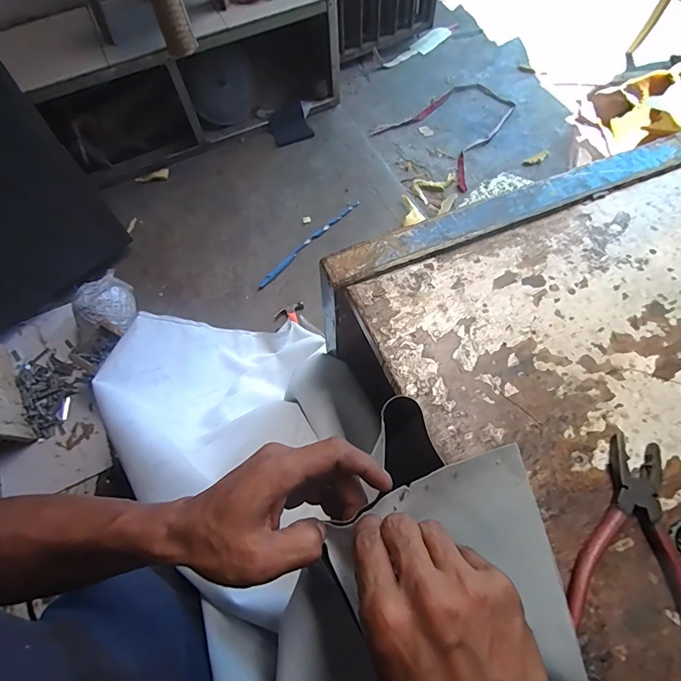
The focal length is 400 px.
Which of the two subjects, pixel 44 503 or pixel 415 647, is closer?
pixel 415 647

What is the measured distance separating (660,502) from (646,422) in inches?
2.97

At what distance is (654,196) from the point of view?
53.9 cm

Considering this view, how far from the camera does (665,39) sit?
1.913 m

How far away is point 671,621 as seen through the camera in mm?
337

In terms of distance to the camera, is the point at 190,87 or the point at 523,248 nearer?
the point at 523,248

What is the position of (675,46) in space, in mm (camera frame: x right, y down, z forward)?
(1619, -1425, 1913)

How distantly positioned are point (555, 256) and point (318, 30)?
1.395 m

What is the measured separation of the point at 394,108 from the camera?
1.877 m

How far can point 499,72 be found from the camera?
1995 mm

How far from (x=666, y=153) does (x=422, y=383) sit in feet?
1.658

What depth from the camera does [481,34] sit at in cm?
215.1

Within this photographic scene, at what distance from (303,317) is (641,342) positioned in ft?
3.068

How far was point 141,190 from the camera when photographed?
1476mm

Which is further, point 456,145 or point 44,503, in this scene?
point 456,145

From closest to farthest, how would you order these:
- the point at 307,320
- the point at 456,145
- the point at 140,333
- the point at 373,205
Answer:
the point at 140,333 → the point at 307,320 → the point at 373,205 → the point at 456,145

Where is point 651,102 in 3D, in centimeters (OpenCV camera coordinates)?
(125.0, -96.1, 159.9)

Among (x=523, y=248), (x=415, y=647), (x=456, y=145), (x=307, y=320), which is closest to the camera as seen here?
(x=415, y=647)

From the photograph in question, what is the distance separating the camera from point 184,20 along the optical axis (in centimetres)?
117.1

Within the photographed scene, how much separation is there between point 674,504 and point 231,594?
1.403ft

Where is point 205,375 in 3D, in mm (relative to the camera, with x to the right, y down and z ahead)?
(-346, 88, 1024)

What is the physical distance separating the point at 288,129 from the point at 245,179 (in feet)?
0.987

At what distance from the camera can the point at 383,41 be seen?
6.597 feet
